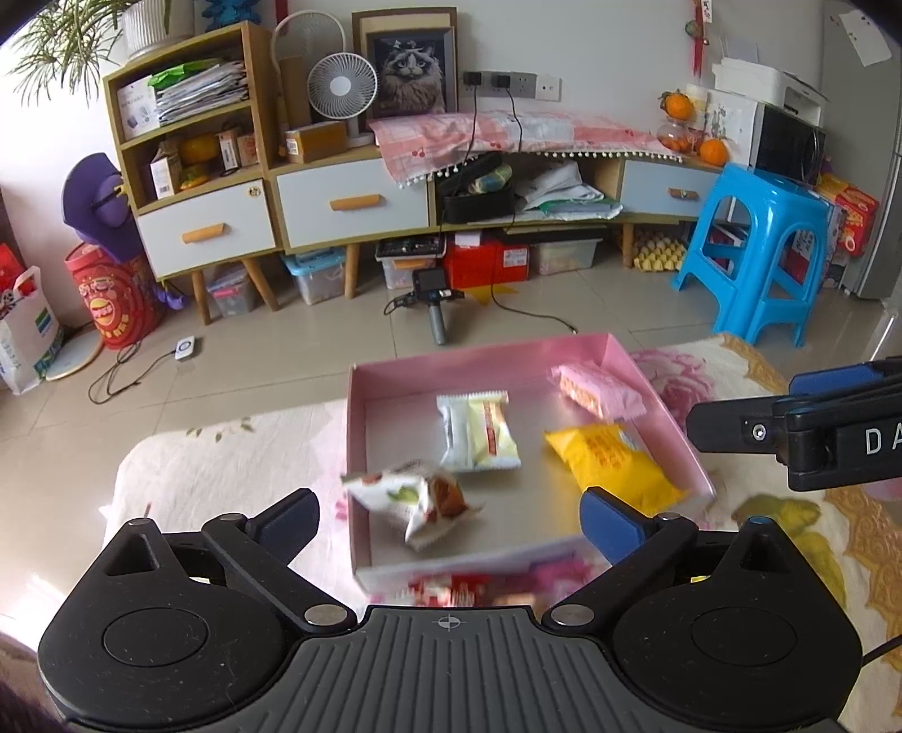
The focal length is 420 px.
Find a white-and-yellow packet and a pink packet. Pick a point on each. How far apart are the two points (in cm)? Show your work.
White-and-yellow packet: at (479, 434), depth ~ 33.1 cm
Pink packet: at (597, 389), depth ~ 31.8 cm
Gap across the image ~ 10.0 cm
Depth gap = 33.1 - 31.8 = 1.3 cm
Total distance = sqrt(gap across the image**2 + depth gap**2) = sqrt(10.0**2 + 1.3**2) = 10.1 cm
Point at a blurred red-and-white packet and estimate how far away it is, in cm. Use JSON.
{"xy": [468, 589], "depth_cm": 22.9}
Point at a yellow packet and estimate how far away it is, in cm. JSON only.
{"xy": [611, 465], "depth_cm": 26.5}
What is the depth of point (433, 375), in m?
0.38
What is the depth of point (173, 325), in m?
1.07
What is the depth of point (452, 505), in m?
0.27
